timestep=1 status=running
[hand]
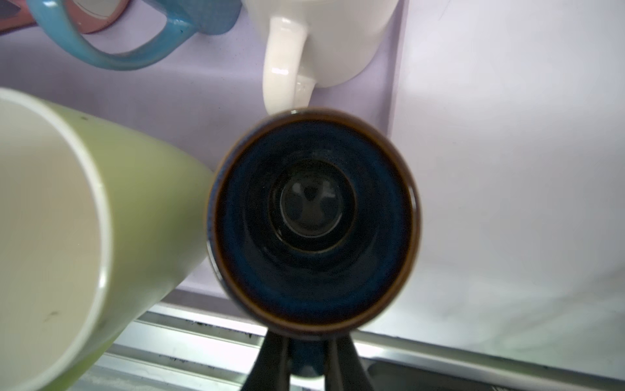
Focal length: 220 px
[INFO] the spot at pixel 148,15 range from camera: 16.4 cm
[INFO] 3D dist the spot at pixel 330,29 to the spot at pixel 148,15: 15.9 cm
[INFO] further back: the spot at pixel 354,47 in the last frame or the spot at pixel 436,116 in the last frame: the spot at pixel 436,116 in the last frame
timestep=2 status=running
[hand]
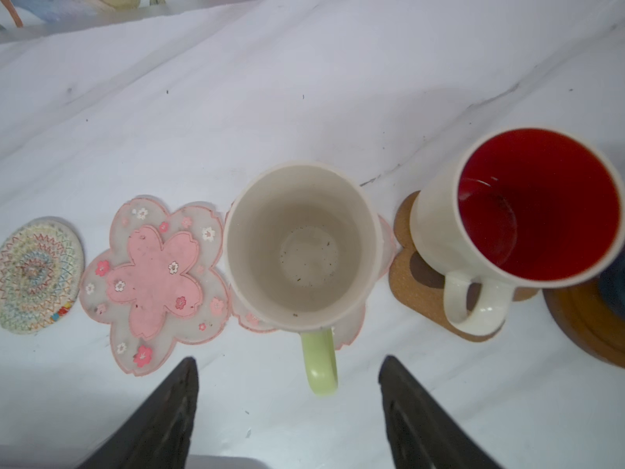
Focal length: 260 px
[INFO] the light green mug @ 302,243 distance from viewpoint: 23.8 cm
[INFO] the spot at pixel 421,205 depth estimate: 20.3 cm
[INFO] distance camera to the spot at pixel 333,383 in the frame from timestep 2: 14.4 cm
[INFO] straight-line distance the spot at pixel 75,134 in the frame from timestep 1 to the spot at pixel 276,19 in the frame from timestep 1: 7.5 cm
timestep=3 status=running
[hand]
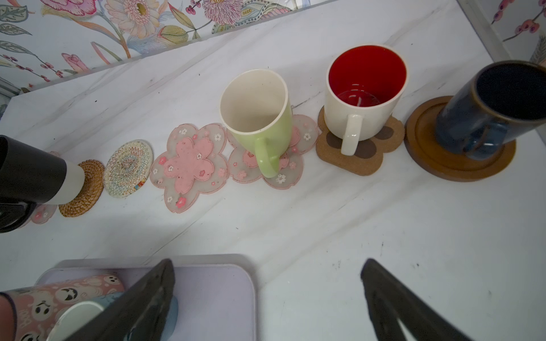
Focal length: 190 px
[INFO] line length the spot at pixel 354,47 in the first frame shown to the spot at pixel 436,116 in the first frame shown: 7.7 cm
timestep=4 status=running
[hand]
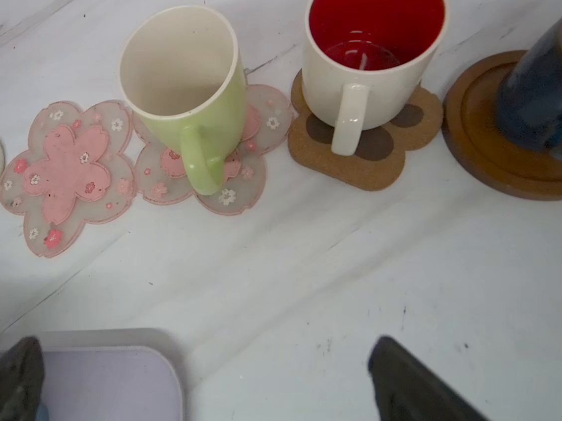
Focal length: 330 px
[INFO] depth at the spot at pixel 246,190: 28.2 cm
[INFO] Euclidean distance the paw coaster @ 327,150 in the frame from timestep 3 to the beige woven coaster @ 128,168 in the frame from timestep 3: 35.8 cm
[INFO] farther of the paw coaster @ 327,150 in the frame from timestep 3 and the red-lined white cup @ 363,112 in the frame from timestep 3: the paw coaster
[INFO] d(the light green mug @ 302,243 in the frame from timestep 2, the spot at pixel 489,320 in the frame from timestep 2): 13.9 cm
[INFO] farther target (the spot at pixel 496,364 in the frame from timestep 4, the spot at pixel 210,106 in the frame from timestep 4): the spot at pixel 496,364 in the frame from timestep 4
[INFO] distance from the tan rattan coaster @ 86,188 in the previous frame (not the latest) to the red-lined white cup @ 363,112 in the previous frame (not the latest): 49.2 cm
